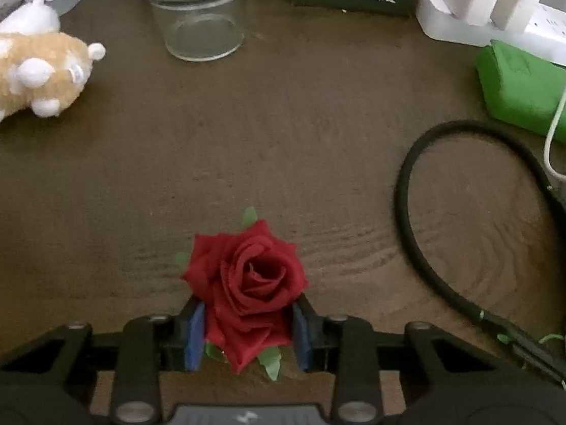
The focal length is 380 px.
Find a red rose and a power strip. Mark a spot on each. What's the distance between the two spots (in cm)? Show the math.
Red rose: at (246, 276), depth ≈ 13.2 cm
Power strip: at (546, 37), depth ≈ 23.9 cm
Gap across the image ≈ 32.9 cm
Depth gap = 23.9 - 13.2 = 10.7 cm
Straight-line distance = √(gap across the image² + depth gap²) = √(32.9² + 10.7²) = 34.6 cm
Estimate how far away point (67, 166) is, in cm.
22.2
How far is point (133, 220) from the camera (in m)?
0.20
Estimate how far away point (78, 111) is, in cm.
24.3
